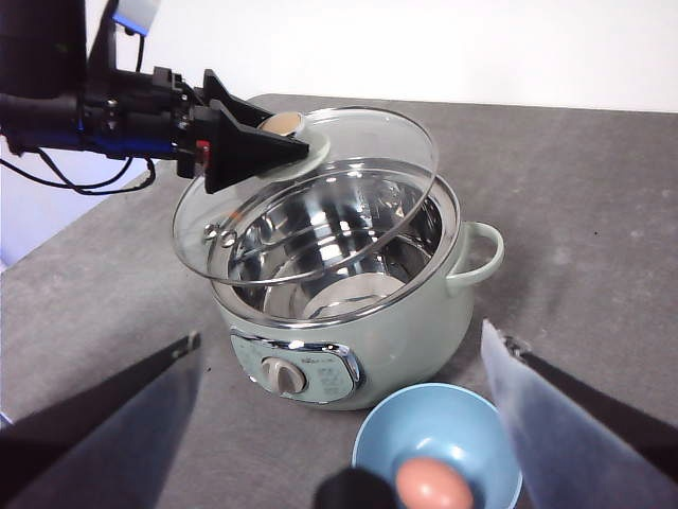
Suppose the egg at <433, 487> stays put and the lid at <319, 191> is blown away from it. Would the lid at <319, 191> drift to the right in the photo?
no
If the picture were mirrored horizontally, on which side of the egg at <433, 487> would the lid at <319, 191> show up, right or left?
right
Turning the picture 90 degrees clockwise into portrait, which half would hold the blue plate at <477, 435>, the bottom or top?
bottom
